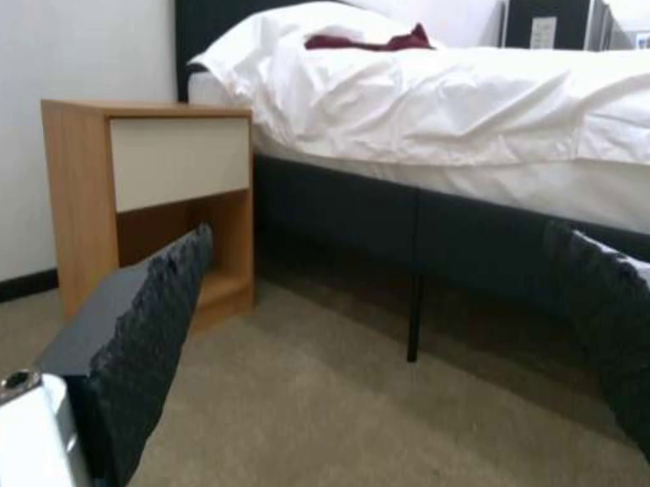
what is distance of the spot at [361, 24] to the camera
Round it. Close to 144cm.
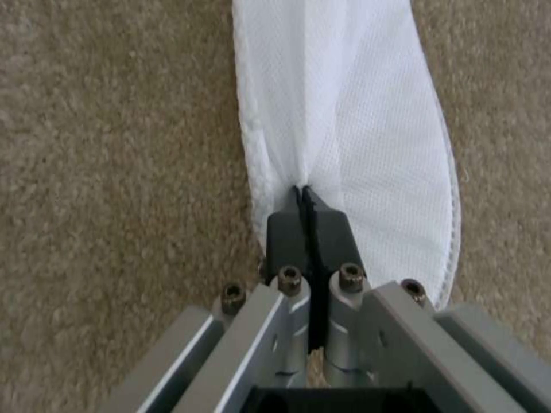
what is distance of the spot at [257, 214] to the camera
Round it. Close to 12cm.
